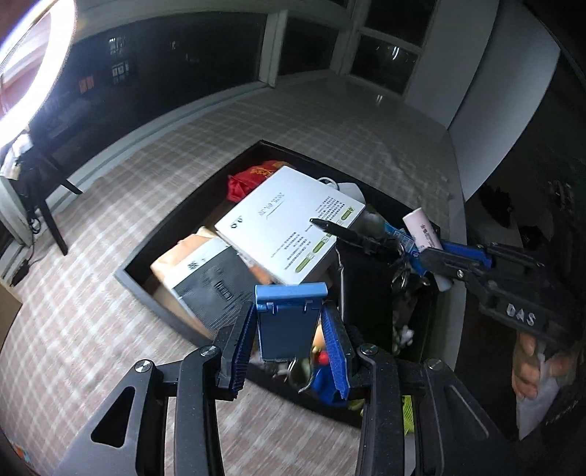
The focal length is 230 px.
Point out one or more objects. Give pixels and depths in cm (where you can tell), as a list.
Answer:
- plaid cloth [91,264]
- blue folding phone stand [287,322]: 12.0 cm

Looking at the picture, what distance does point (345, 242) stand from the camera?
0.722 feet

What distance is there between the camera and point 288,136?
47.5cm

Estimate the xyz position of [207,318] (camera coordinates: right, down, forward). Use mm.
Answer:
(-73, 62, 182)

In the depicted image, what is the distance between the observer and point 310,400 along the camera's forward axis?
164mm

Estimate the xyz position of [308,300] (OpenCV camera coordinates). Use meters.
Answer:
(0.009, 0.026, 0.110)

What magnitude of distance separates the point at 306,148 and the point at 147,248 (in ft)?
1.231

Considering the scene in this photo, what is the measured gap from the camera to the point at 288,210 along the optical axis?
24.3cm

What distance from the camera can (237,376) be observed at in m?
0.072

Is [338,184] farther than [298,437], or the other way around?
[338,184]

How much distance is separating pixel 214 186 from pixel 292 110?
16.78 inches

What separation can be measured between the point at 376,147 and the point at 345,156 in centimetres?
13.2

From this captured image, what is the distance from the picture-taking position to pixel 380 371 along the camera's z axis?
0.065 meters

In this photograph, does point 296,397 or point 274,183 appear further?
point 274,183

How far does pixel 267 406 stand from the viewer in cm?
19.1

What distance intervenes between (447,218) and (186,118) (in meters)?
0.678

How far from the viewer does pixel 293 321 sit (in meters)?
0.120

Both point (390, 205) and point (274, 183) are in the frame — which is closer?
point (274, 183)
